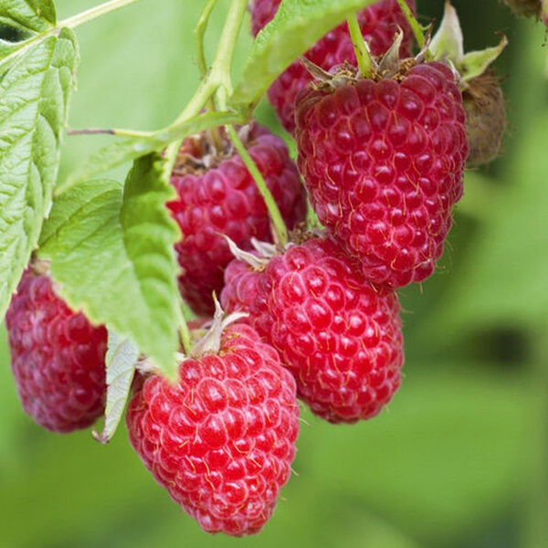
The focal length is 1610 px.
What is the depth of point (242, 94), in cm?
16.6
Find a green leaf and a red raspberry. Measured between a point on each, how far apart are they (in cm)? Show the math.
Green leaf: pixel (120, 258), depth ~ 16.8 cm
Red raspberry: pixel (385, 166), depth ~ 18.5 cm
Gap in the image plane ~ 3.1 cm
Depth gap = 18.5 - 16.8 = 1.7 cm
Total distance = sqrt(gap in the image plane**2 + depth gap**2) = sqrt(3.1**2 + 1.7**2) = 3.5 cm
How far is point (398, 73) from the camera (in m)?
0.188
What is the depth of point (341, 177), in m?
0.186
